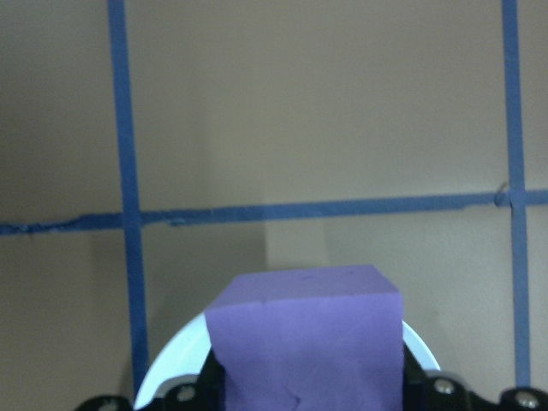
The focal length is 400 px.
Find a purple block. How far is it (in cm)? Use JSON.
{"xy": [305, 340], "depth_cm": 12.7}
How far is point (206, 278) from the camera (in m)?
0.242
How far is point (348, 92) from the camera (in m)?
0.244
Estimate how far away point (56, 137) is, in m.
0.235
